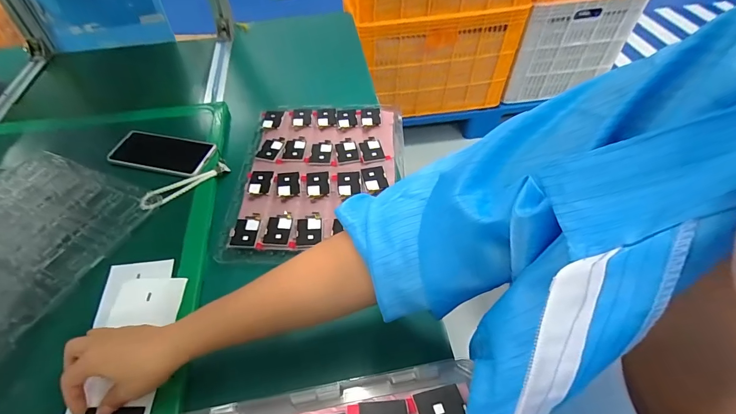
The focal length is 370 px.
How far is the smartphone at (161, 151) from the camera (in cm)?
59.8
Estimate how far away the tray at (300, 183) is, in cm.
57.9
